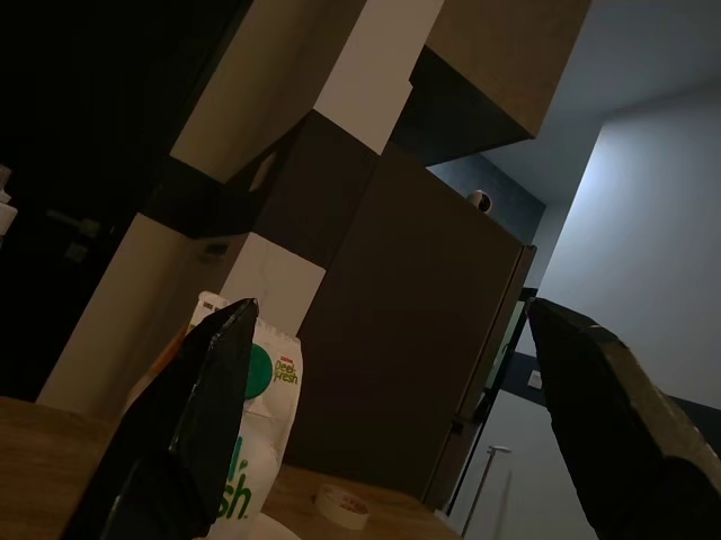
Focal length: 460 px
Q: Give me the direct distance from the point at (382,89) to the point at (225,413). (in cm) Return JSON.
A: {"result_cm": 87.6}
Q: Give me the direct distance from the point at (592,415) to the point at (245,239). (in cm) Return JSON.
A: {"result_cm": 70.8}
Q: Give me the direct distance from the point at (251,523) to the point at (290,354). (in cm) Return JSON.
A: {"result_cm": 8.2}
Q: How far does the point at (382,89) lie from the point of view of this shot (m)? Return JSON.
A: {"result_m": 0.874}
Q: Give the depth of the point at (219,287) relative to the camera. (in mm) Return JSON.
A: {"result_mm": 724}
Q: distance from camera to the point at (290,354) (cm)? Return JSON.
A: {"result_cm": 24.9}
